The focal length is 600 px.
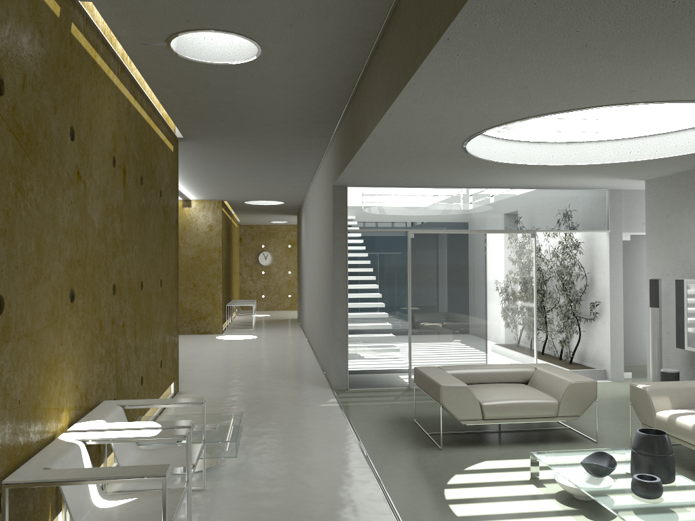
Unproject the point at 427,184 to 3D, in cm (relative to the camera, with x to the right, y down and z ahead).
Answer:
(104, -100, 787)

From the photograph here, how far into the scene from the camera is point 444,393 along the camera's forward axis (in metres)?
5.30

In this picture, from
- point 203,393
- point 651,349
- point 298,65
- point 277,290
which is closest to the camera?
point 298,65

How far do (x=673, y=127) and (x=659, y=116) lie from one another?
0.57 metres

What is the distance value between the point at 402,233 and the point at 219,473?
14.1ft

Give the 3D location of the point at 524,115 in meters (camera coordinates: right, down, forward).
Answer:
(1.28, -1.04, 4.33)

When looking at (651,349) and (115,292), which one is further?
(651,349)

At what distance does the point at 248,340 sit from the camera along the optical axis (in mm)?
13384

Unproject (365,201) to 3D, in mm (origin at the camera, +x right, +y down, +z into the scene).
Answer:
(240, -783, 8028)

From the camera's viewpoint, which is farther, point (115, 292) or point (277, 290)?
point (277, 290)

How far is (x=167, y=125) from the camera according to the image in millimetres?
7033

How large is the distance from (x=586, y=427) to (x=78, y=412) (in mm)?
4723

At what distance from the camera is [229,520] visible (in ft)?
12.6

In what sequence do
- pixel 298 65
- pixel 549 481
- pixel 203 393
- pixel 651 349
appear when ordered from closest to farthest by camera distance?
pixel 549 481, pixel 298 65, pixel 651 349, pixel 203 393

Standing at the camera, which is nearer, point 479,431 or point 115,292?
point 115,292

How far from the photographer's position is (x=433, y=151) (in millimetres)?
5661

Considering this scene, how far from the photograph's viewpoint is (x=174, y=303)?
25.0 feet

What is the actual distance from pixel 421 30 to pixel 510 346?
5830 millimetres

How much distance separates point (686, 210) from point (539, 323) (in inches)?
135

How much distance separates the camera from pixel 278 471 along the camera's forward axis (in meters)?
4.76

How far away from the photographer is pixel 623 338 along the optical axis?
27.8ft

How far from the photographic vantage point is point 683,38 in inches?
113

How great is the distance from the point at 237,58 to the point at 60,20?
63.3 inches
